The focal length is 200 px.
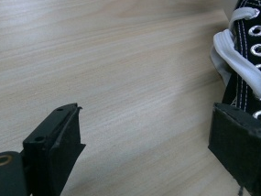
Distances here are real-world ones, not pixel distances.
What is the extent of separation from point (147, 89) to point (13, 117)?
10.3 cm

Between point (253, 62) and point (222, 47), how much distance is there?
0.02 m

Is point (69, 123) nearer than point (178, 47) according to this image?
Yes

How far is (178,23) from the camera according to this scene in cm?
22.3

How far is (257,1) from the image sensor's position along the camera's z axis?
14.6 centimetres

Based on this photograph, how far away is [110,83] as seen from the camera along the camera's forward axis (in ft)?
0.54

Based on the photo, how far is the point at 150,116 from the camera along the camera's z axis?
0.512 ft

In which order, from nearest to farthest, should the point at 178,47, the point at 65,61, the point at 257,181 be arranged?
1. the point at 257,181
2. the point at 65,61
3. the point at 178,47

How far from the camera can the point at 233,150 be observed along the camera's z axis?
0.08 m

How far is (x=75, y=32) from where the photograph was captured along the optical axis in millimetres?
185

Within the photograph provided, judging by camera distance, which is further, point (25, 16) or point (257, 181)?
point (25, 16)

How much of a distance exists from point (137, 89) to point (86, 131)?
5.6 centimetres

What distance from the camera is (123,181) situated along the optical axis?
127mm

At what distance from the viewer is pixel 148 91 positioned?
0.554 feet

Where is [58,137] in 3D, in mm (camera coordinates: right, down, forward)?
(-26, 15, 72)

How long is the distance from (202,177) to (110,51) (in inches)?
5.00

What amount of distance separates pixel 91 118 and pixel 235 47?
0.381 ft

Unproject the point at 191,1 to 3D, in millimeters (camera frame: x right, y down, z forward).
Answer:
(77, -122, 252)

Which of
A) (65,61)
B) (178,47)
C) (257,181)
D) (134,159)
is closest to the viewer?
(257,181)

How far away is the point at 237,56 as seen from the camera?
127 mm

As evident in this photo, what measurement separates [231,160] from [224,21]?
21.3cm

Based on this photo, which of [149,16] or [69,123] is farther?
[149,16]

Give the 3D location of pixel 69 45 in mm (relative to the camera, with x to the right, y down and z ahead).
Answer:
(-54, -47, 176)
